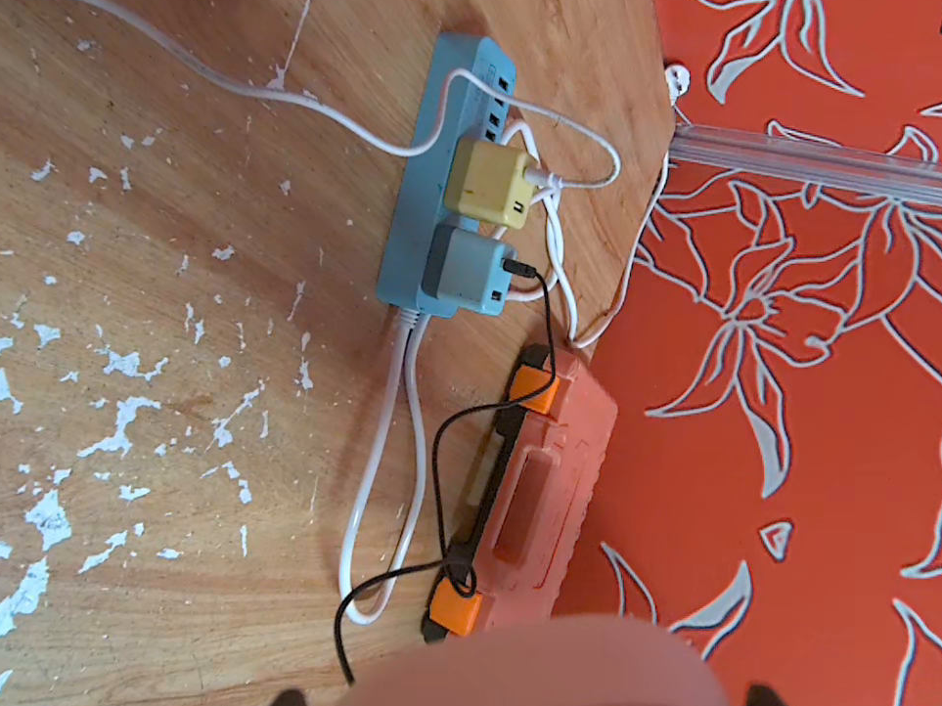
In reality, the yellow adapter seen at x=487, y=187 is 5.0 centimetres wide.
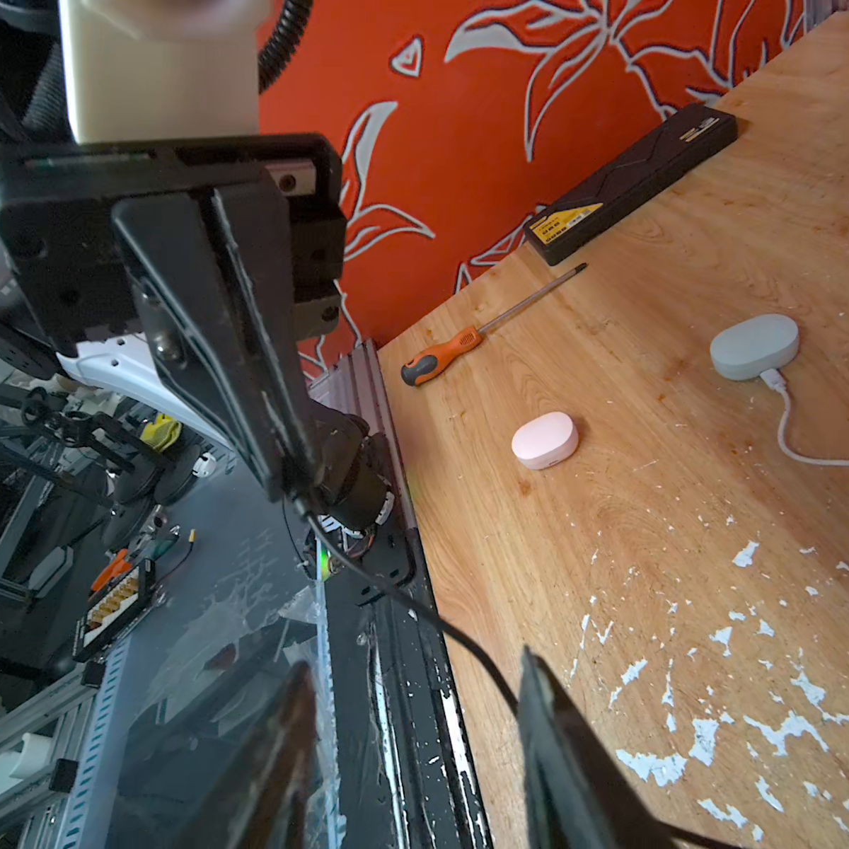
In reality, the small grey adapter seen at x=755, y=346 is 4.3 centimetres wide.
